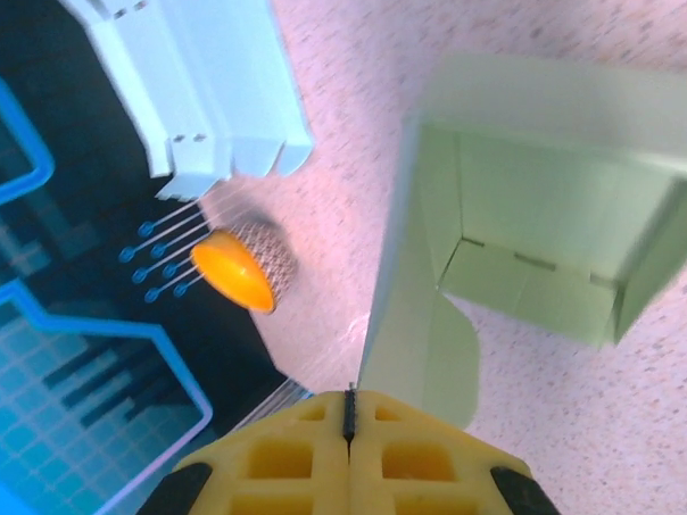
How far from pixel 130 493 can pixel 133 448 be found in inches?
3.30

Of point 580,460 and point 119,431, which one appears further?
point 119,431

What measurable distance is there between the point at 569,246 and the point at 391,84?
15.1 centimetres

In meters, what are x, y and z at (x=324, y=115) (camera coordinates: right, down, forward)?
(-0.015, -0.115, 0.357)

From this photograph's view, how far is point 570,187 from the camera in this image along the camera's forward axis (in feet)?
0.72

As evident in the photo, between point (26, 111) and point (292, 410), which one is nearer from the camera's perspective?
point (292, 410)

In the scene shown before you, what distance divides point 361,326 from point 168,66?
1.186 ft

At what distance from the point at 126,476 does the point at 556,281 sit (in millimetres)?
727

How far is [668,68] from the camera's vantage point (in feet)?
0.61

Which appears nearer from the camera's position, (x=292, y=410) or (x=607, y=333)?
(x=292, y=410)

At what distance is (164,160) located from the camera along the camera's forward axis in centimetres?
58.1

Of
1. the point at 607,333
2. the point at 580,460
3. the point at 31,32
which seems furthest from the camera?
the point at 31,32

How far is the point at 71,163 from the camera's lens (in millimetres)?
537

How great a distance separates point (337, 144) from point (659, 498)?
1.208 ft

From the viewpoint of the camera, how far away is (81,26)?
0.51 metres

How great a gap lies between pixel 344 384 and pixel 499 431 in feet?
0.90

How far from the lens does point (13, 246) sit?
1.702ft

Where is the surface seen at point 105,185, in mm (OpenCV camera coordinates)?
(-309, -93, 570)

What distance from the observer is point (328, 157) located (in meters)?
0.38

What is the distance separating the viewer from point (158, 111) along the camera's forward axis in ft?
1.80

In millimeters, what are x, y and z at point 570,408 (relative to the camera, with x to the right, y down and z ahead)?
(178, 118, 345)

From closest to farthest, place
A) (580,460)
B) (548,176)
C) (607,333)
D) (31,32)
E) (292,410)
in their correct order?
(292,410) → (548,176) → (607,333) → (580,460) → (31,32)

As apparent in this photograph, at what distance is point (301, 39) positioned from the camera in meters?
0.33
